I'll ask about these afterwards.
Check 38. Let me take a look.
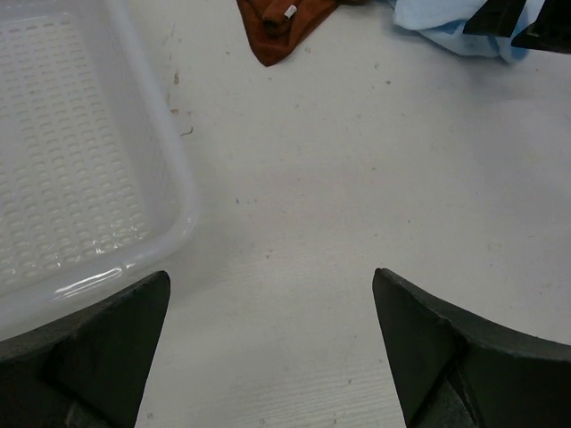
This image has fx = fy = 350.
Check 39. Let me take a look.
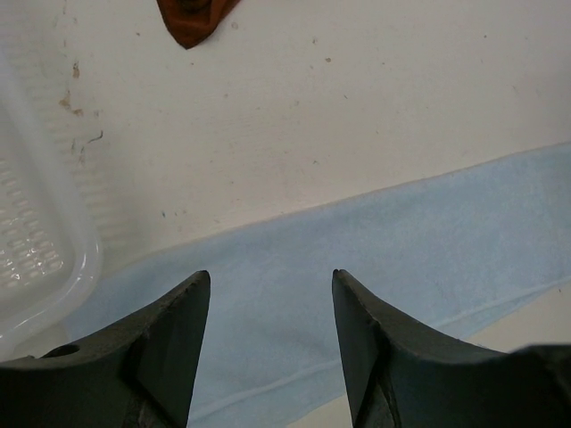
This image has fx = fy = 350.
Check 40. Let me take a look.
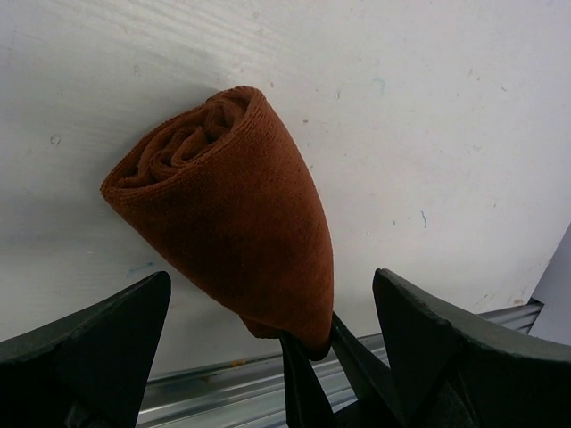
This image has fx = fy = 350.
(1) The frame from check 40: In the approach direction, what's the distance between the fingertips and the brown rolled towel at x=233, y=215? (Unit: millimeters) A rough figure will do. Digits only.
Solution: 12
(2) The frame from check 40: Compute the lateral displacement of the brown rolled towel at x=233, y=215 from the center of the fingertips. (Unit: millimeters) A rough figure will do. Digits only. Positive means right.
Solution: -15
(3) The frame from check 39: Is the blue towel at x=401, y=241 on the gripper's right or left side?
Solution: right
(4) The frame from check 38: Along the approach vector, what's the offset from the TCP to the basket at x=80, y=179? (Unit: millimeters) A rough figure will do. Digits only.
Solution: 161
